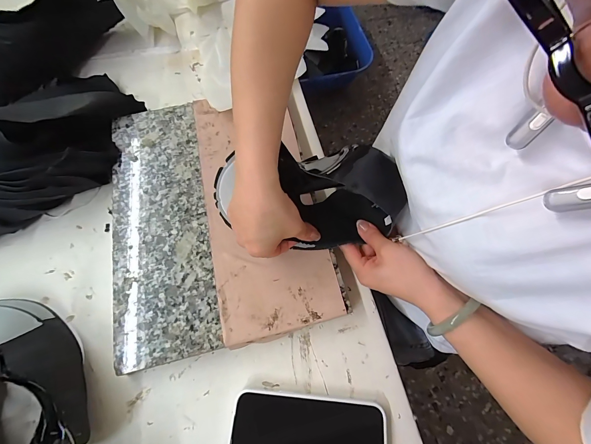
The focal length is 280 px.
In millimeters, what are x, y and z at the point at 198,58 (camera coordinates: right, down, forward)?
(-182, -307, 533)

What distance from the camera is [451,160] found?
0.775ft

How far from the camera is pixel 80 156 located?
0.38 metres

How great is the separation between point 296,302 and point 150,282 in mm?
184

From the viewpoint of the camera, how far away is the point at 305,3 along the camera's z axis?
253 mm

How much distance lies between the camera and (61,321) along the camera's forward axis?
0.36 m

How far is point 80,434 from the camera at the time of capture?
0.28 metres

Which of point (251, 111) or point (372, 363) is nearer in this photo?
point (251, 111)

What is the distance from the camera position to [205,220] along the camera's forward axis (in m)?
0.38

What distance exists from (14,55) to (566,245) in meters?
0.71

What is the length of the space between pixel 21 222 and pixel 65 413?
27.0cm

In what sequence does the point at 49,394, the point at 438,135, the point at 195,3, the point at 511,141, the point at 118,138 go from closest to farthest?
the point at 511,141, the point at 438,135, the point at 49,394, the point at 118,138, the point at 195,3

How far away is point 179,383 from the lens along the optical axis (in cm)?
33.3

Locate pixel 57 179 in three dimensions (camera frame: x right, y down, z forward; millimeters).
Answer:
(-313, -56, 372)

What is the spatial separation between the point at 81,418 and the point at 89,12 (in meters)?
0.61

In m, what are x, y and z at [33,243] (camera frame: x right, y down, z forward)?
(-0.371, 0.031, 0.401)

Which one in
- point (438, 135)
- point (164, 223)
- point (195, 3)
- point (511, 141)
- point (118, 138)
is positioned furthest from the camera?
point (195, 3)

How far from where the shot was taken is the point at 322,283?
13.80 inches

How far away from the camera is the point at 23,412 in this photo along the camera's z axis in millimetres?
322

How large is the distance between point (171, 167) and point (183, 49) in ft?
0.94

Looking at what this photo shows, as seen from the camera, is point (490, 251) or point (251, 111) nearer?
point (490, 251)

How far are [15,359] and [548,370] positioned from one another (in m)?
0.51
